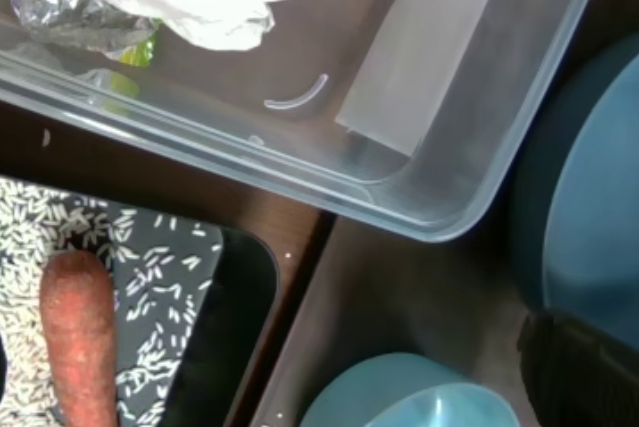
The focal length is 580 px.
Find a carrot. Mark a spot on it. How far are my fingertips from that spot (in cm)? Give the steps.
Where the fingertips would meet: at (251, 342), depth: about 9.5 cm
Carrot: at (77, 293), depth: about 21.1 cm
Ahead = object depth - fingertip depth = 21.1 - 9.5 = 11.6 cm
Right of the fingertips: about -6.5 cm
Down from the fingertips: about 2.3 cm
Straight-line distance = sqrt(ahead^2 + right^2 + down^2) = sqrt(11.6^2 + (-6.5)^2 + 2.3^2) = 13.5 cm
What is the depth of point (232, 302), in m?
0.27
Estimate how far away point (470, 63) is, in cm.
19.7
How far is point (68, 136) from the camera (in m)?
0.23
